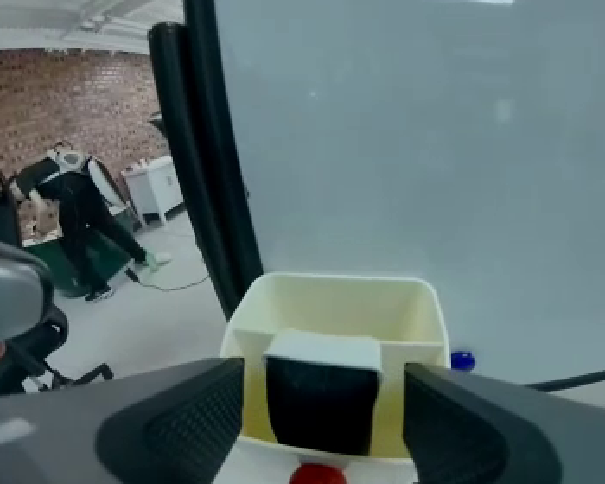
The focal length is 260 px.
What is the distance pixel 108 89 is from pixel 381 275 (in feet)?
13.110

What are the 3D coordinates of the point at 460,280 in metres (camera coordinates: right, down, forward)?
(0.098, 0.025, 0.146)

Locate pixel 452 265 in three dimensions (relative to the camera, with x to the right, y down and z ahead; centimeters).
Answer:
(8.9, 1.4, 14.2)

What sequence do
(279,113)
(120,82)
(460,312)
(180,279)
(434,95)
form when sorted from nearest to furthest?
(434,95) < (279,113) < (460,312) < (180,279) < (120,82)

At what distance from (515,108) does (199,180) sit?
172 millimetres

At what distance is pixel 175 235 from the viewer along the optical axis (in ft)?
9.252

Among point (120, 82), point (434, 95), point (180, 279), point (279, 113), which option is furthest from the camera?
point (120, 82)

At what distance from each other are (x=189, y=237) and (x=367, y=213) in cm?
288.8

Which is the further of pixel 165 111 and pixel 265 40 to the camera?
pixel 165 111

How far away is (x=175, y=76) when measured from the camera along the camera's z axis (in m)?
0.120

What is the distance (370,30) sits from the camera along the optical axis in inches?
3.72

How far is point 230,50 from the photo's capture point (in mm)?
114

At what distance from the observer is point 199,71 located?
121mm

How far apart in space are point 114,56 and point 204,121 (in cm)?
406.2

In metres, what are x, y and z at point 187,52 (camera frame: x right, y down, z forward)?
(-0.064, -0.103, 0.118)

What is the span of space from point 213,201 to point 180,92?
6.5 cm

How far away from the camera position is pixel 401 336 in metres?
0.163

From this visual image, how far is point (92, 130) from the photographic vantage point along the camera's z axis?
2592mm

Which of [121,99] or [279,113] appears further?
[121,99]

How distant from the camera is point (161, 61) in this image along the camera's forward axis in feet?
0.379

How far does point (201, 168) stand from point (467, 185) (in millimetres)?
147

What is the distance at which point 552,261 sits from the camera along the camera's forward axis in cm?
12.3

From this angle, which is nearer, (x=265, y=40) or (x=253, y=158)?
(x=265, y=40)
